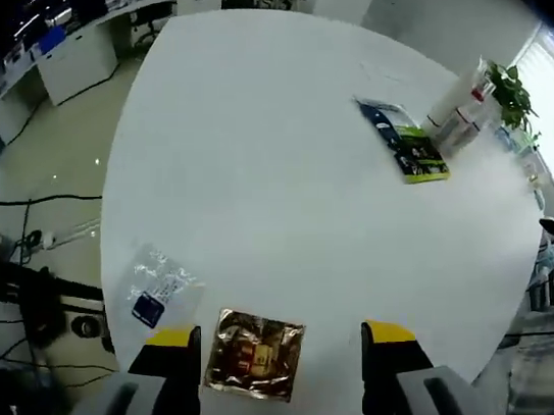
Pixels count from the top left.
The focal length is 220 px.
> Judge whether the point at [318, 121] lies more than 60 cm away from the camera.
No
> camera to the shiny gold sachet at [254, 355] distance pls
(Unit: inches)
That's 5.0 in.
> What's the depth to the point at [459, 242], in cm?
It's roughly 20.5 cm from the lens.
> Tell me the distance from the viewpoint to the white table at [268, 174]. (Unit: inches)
Its depth is about 7.8 in.
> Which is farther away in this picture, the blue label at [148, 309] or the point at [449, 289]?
It would be the point at [449, 289].
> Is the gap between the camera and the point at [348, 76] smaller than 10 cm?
No
